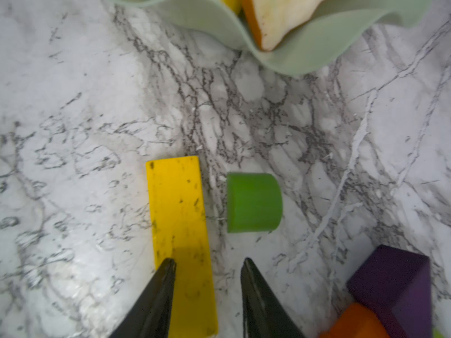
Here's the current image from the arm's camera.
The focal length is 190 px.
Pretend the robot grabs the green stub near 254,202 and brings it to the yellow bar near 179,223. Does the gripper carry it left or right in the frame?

left

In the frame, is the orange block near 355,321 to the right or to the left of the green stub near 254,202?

right

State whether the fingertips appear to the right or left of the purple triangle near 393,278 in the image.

left

